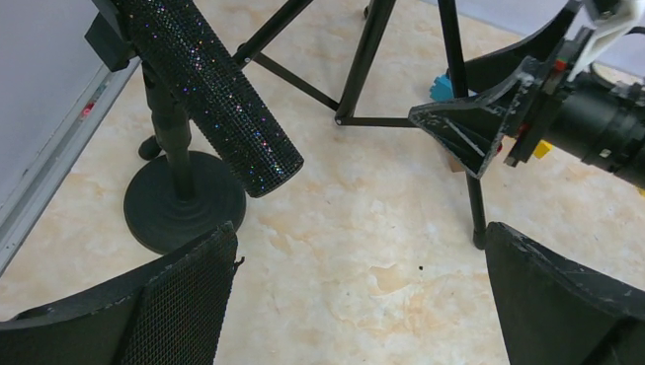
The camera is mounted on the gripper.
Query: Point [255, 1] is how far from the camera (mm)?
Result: 590 mm
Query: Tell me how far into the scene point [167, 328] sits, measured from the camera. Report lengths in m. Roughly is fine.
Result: 0.10 m
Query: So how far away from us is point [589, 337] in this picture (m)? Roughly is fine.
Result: 0.08 m
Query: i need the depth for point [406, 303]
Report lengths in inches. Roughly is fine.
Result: 16 in
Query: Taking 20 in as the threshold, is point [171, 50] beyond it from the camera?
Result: No
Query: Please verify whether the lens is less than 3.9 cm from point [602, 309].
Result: No
